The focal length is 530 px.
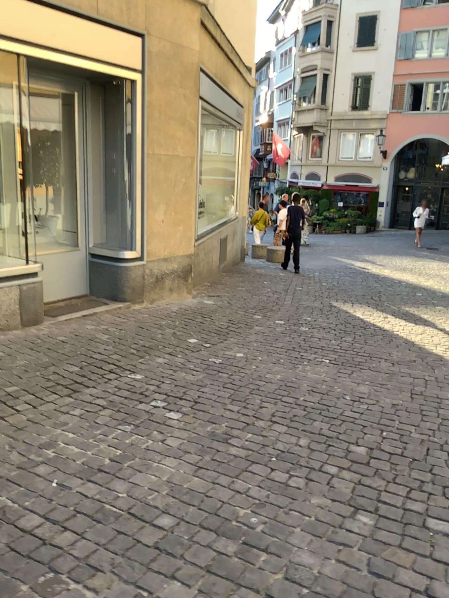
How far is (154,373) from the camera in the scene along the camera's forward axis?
388cm

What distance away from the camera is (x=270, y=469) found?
2.65 metres

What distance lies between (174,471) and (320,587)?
2.97 ft

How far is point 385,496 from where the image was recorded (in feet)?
8.07

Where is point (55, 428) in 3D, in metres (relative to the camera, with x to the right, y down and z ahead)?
(-0.92, 0.71, 2.92)

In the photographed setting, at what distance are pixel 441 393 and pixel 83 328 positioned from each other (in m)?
3.05

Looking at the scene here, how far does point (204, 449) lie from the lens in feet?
9.20

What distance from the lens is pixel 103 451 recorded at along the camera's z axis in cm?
270

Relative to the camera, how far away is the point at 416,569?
1.98 m

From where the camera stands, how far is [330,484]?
99.9 inches

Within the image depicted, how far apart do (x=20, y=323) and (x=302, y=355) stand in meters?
2.53

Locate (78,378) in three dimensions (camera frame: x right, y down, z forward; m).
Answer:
(-1.00, 0.55, 3.67)

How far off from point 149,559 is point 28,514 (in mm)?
565

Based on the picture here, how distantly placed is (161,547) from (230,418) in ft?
4.11

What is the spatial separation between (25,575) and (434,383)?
3.22m

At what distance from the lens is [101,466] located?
2.55 m

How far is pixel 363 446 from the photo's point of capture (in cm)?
296

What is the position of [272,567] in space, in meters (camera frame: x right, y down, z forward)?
(0.17, 0.97, 1.95)
